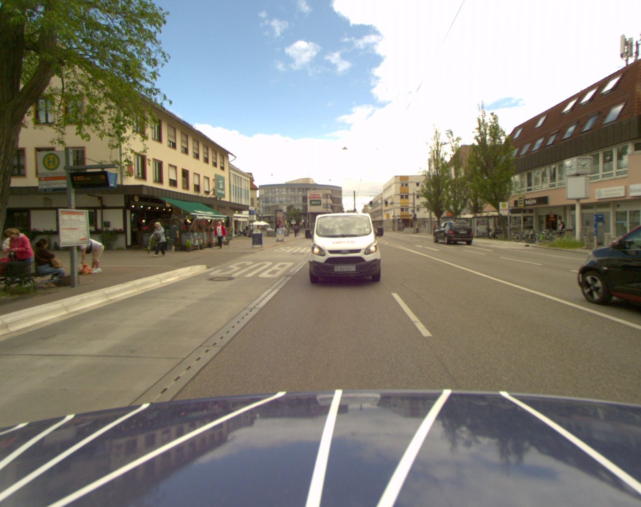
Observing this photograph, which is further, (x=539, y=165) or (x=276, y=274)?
(x=539, y=165)

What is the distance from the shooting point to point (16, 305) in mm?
7185

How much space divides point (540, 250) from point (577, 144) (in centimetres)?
1371

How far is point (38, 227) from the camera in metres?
19.8

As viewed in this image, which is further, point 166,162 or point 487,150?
point 487,150

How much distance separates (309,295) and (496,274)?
5941 millimetres

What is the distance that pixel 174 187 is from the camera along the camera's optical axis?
2533 cm

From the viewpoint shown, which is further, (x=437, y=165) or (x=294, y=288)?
(x=437, y=165)

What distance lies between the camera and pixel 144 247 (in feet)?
63.4

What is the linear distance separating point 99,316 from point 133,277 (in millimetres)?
5091

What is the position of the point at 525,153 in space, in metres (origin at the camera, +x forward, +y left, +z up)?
(32.85, -22.33, 10.82)

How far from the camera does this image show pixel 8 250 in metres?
8.39

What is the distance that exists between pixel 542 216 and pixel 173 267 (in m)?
37.1

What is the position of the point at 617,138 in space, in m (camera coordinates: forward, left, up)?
(21.11, -21.25, 8.21)

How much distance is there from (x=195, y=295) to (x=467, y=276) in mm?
7573

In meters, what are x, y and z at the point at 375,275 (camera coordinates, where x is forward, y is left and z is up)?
(9.29, -1.65, -0.63)

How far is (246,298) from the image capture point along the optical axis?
794 cm

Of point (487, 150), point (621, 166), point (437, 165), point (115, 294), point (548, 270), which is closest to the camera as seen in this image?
point (115, 294)

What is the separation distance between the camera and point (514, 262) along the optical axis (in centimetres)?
1244

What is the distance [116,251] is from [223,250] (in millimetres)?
5842

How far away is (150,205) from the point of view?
2183cm

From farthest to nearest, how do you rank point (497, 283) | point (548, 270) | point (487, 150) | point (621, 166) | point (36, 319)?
point (487, 150)
point (621, 166)
point (548, 270)
point (497, 283)
point (36, 319)

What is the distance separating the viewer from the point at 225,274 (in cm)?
1154
